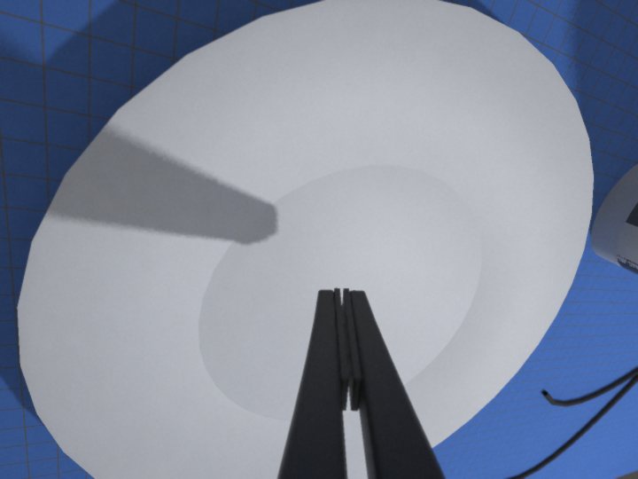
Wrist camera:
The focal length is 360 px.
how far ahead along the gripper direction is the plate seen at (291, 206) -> 0.023 m
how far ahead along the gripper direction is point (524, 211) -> 0.055 m
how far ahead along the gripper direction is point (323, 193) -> 0.027 m
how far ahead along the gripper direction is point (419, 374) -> 0.052 m
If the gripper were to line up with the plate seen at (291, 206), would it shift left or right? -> left
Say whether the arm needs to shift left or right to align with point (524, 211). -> right
